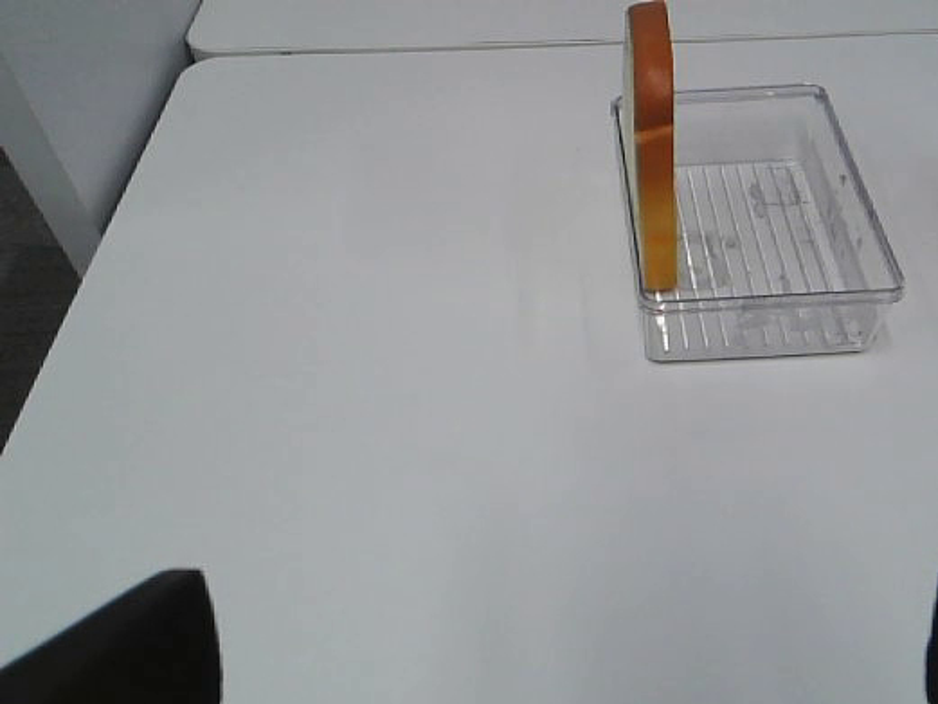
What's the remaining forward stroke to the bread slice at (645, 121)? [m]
0.356 metres
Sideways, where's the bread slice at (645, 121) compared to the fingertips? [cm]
4.1 centimetres to the right
